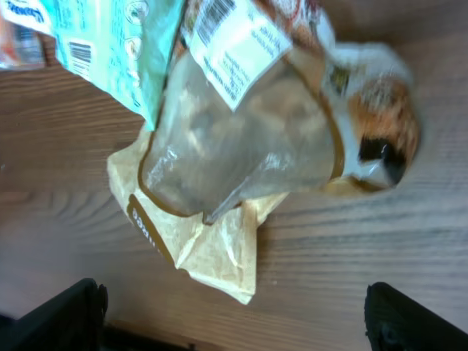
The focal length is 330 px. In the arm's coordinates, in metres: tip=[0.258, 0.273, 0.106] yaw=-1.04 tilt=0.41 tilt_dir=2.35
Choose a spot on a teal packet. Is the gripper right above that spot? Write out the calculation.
Teal packet: pixel (115, 35)
Where the gripper would land: (303, 181)
Error right in the picture ≈ -0.112 m
Error up in the picture ≈ 0.056 m
Picture right, in the arm's axes = (cos(yaw), sin(yaw)) = (cos(-1.04), sin(-1.04)) = (0.506, -0.862)
Picture up, in the arm's axes = (-sin(yaw), cos(yaw)) = (0.862, 0.506)
Move = error right · picture right + error up · picture up = -0.112 · (0.506, -0.862) + 0.056 · (0.862, 0.506) = (-0.008, 0.125) m
Target = tip + move = (0.258, 0.273) + (-0.008, 0.125) = (0.250, 0.398) m
Distance to move = √((-0.008)² + 0.125²) = 0.125 m
Lined up (within 0.02 m)? 0.125 ≥ 0.02, so no
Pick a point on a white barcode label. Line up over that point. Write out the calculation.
White barcode label: pixel (81, 48)
Where the gripper would land: (303, 181)
Error right in the picture ≈ -0.143 m
Error up in the picture ≈ 0.048 m
Picture right, in the arm's axes = (cos(yaw), sin(yaw)) = (cos(-1.04), sin(-1.04)) = (0.506, -0.862)
Picture up, in the arm's axes = (-sin(yaw), cos(yaw)) = (0.862, 0.506)
Move = error right · picture right + error up · picture up = -0.143 · (0.506, -0.862) + 0.048 · (0.862, 0.506) = (-0.031, 0.148) m
Target = tip + move = (0.258, 0.273) + (-0.031, 0.148) = (0.227, 0.421) m
Distance to move = √((-0.031)² + 0.148²) = 0.151 m
Lined up before moving (within 0.02 m)? 0.151 ≥ 0.02, so no
